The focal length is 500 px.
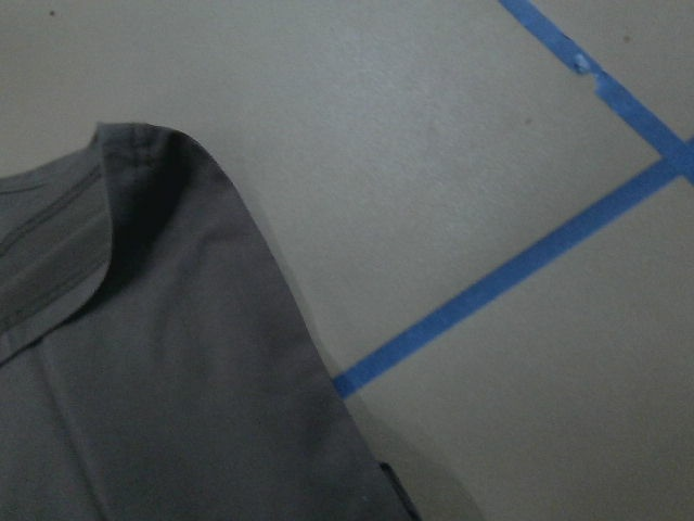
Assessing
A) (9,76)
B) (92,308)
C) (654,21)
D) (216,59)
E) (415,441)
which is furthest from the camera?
(9,76)

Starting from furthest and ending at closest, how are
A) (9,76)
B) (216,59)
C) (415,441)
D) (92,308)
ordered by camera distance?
(9,76) > (216,59) > (92,308) > (415,441)

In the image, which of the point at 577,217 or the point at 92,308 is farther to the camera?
the point at 92,308

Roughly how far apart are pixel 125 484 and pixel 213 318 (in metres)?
0.083

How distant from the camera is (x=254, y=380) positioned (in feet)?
0.684

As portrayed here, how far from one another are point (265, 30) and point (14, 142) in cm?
17.5

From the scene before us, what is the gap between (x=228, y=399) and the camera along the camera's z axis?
0.213m

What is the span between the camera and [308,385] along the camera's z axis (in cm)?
20.8

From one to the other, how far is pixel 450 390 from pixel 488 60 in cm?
15.2

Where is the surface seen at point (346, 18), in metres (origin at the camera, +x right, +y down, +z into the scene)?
(-0.001, -0.128, 0.267)

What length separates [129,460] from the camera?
0.743 ft

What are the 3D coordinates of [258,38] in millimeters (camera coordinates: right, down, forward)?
(-50, -123, 281)

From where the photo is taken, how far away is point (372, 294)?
21.9cm

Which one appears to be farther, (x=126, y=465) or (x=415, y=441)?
(x=126, y=465)

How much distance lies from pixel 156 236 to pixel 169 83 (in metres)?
0.099

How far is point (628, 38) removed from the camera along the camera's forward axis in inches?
8.59

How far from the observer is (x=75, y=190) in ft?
0.926

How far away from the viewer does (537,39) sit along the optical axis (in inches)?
9.09

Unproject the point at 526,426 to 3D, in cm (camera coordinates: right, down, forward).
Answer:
(6.6, 6.2, 18.7)

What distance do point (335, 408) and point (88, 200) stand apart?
7.17 inches

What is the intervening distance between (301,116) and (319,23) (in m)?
0.057

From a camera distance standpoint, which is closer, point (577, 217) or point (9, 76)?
point (577, 217)

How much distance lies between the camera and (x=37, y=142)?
1.008 ft
